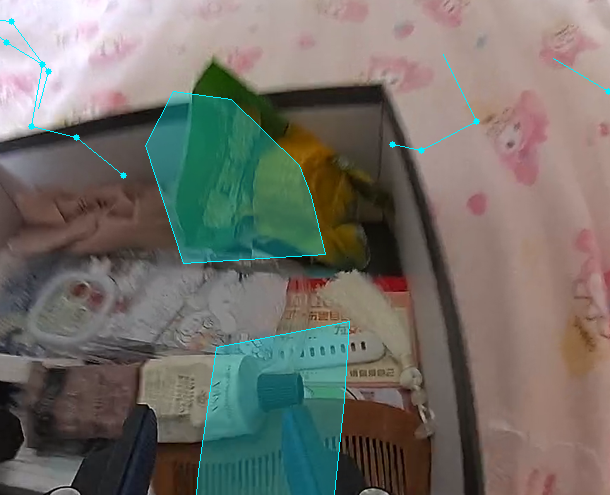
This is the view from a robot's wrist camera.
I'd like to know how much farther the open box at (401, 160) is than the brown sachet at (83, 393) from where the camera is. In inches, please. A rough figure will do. 2
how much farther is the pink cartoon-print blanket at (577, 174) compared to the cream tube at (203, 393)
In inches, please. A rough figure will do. 4
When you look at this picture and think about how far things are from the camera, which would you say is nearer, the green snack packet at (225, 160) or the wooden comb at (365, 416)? wooden comb
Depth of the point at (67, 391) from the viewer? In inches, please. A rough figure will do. 7
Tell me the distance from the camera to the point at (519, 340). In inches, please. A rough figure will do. 9
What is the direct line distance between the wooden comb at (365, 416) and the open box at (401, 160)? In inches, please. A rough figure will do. 5
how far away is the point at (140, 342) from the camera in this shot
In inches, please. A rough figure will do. 8
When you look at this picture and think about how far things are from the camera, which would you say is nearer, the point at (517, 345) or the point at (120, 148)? point at (517, 345)
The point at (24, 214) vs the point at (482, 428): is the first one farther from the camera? Yes
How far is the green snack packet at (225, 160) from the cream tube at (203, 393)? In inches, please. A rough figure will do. 5
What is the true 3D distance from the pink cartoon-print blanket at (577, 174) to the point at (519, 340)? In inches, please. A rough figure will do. 6
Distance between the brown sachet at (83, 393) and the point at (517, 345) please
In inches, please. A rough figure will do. 9
